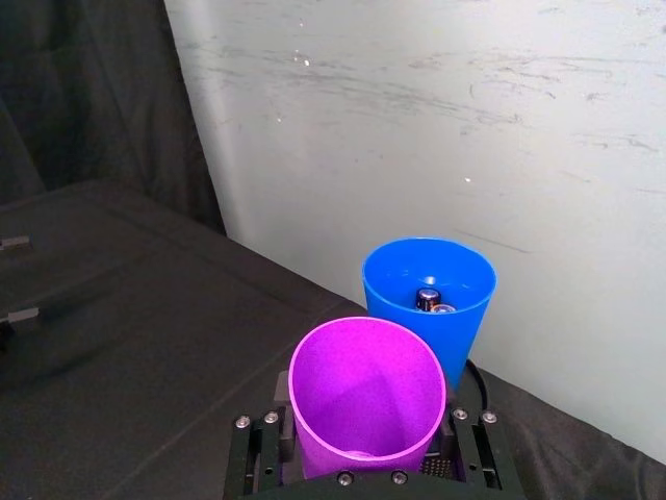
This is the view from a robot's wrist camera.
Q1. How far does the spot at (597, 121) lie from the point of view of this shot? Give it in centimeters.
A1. 47.8

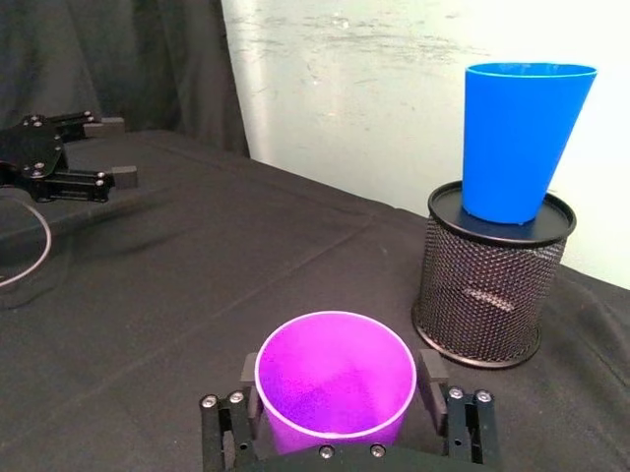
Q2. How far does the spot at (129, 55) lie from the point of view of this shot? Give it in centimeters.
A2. 78.8

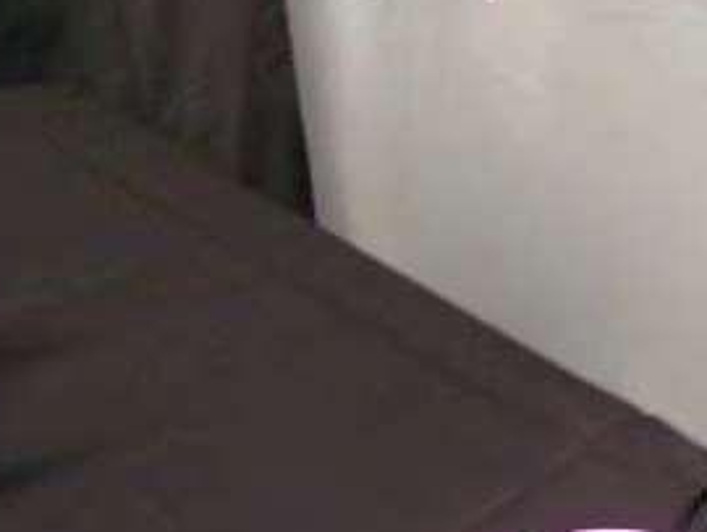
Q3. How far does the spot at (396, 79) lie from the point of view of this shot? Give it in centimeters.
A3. 101.8

